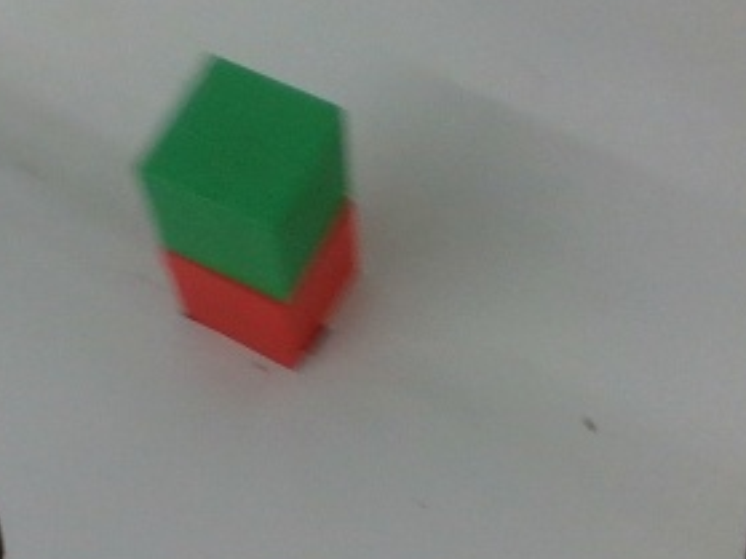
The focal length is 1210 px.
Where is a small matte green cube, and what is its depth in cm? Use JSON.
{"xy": [241, 169], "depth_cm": 38.2}
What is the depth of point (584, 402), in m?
0.442
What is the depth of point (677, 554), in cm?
41.4
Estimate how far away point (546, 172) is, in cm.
49.0
